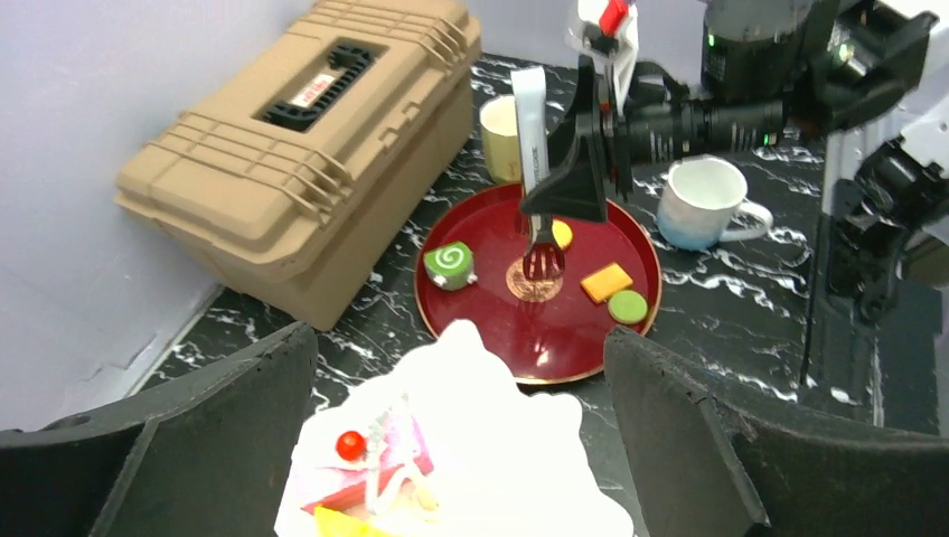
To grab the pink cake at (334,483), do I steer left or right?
left
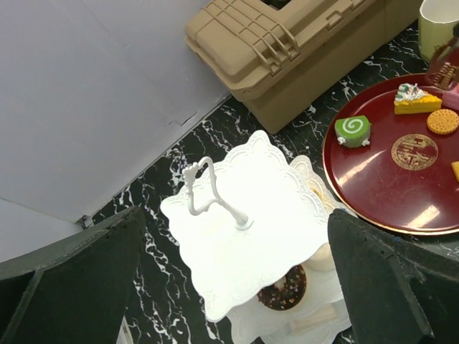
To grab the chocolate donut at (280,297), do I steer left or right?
right
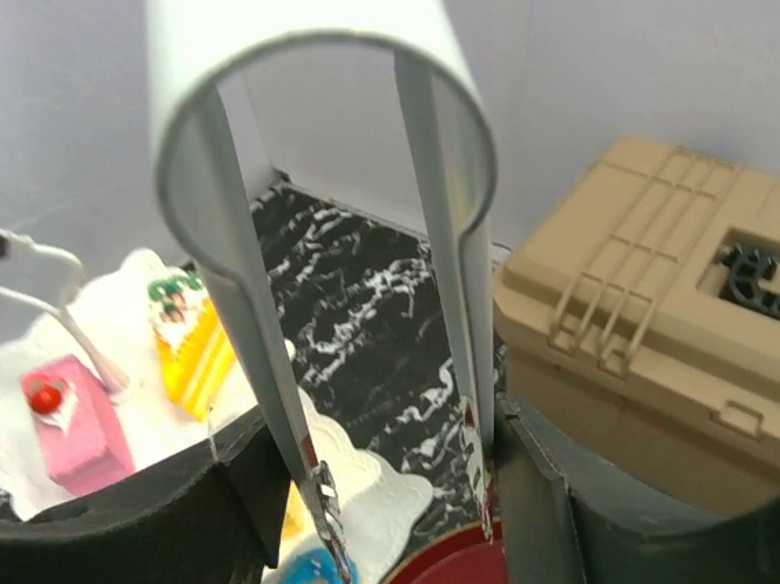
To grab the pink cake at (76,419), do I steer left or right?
left
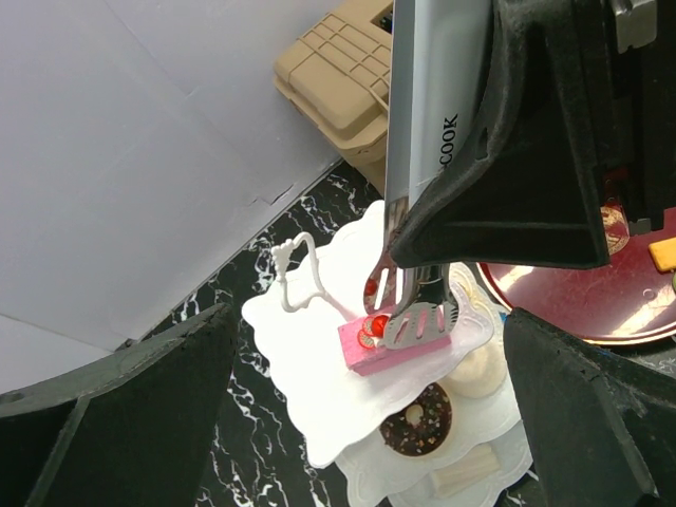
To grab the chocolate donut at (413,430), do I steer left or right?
right
